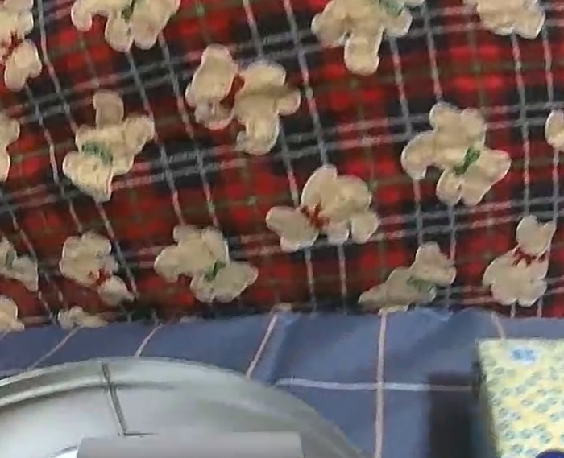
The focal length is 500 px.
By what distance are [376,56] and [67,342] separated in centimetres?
33.4

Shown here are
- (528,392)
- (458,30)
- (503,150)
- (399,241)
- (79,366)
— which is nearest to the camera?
(528,392)

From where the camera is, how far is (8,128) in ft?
1.116

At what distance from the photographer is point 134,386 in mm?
236

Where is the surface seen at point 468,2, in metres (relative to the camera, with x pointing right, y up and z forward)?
(0.125, 0.153, 0.285)

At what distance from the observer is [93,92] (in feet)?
1.065

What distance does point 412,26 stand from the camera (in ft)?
0.967

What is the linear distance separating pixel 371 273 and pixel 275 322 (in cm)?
8.4

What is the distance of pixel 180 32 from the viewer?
306 mm

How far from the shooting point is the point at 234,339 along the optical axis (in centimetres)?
36.3

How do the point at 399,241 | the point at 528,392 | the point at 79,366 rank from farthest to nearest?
the point at 399,241, the point at 79,366, the point at 528,392

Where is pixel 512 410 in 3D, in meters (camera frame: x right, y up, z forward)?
(0.101, -0.069, 0.184)

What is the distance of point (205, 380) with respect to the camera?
0.218m

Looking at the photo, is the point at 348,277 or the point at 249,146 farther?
the point at 348,277

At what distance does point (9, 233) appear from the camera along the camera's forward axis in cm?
38.1

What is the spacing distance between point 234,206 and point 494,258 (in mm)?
198

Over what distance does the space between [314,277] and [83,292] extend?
7.99 inches

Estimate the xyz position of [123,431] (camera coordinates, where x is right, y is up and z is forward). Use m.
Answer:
(-0.086, -0.109, 0.244)

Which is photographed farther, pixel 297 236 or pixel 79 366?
pixel 297 236

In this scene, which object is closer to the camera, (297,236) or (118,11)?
(118,11)

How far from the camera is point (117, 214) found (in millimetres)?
362

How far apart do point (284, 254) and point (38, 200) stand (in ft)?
0.647
